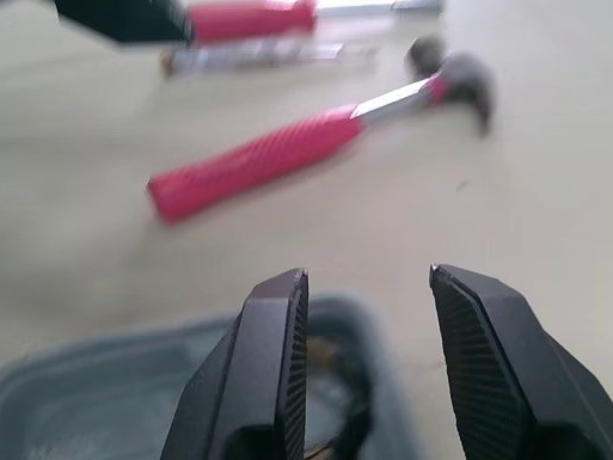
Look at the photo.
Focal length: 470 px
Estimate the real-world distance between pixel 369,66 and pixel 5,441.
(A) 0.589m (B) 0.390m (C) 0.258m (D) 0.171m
C
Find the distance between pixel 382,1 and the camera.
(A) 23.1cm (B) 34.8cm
B
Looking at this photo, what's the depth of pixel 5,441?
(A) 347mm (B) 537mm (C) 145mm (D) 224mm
C
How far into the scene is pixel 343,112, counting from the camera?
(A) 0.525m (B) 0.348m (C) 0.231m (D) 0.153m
C
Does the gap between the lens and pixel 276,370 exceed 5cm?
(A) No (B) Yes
B
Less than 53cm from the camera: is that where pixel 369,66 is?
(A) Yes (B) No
A
